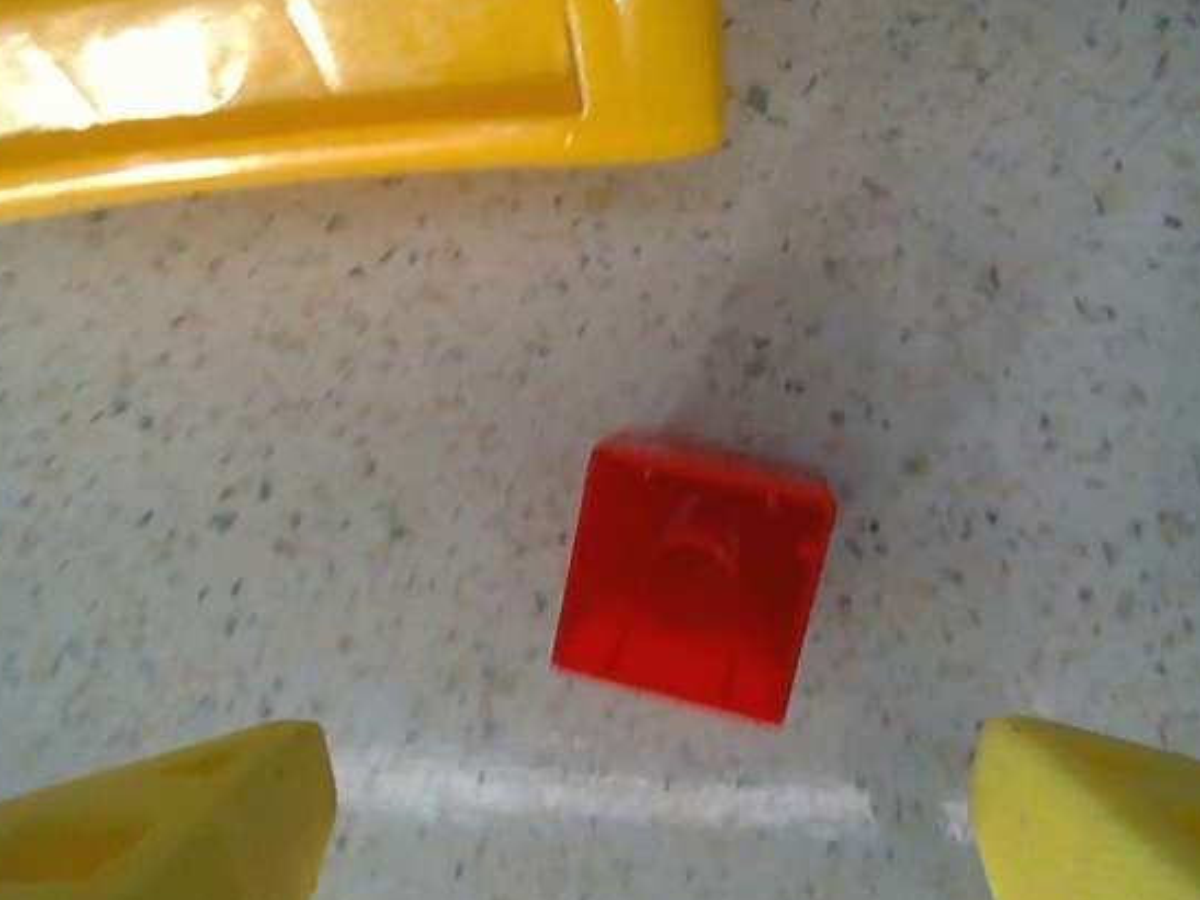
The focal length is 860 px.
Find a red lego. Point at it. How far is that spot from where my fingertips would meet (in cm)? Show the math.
Where the fingertips would meet: pixel (650, 764), depth ≈ 9.3 cm
Red lego: pixel (700, 552), depth ≈ 11.2 cm
Forward = object depth - fingertip depth = 11.2 - 9.3 = 1.9 cm
Right of the fingertips ≈ 0.7 cm
Down from the fingertips ≈ -2.1 cm
Distance = sqrt(forward^2 + right^2 + down^2) = sqrt(1.9^2 + 0.7^2 + (-2.1)^2) = 2.9 cm
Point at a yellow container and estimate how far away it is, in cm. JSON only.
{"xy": [123, 58], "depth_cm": 9.3}
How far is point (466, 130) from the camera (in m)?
0.10
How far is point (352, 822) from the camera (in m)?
0.15
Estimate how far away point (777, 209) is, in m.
0.12
